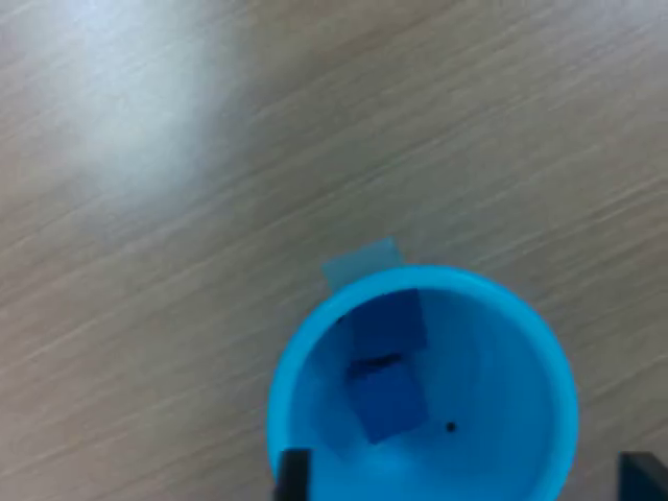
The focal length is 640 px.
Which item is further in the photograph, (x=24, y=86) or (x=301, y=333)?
(x=24, y=86)

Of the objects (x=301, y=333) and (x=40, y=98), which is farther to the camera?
(x=40, y=98)

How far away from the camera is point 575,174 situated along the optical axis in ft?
0.903

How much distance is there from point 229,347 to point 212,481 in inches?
2.32

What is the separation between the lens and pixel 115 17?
0.265 metres

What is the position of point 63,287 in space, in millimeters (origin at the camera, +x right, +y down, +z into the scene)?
(-113, 15, 271)

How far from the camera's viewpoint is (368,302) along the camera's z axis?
25.2 centimetres

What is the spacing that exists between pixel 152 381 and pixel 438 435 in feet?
0.411

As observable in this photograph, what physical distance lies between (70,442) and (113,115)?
140mm

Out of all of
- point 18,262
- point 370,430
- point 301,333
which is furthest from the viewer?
point 18,262

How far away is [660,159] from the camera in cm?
27.6

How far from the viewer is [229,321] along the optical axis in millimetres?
274

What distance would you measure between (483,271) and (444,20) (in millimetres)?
107

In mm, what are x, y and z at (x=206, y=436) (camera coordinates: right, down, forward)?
(-55, 80, 277)

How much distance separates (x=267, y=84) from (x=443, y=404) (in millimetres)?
156

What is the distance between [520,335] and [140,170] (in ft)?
0.543

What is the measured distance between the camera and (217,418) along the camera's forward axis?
0.277 metres

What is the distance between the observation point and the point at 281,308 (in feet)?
0.900

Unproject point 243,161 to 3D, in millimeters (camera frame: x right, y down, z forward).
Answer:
(-38, -39, 270)

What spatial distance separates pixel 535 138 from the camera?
27.3 centimetres

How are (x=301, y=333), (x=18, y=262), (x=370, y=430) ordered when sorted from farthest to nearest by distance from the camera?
(x=18, y=262), (x=370, y=430), (x=301, y=333)

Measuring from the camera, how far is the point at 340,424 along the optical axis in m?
0.272
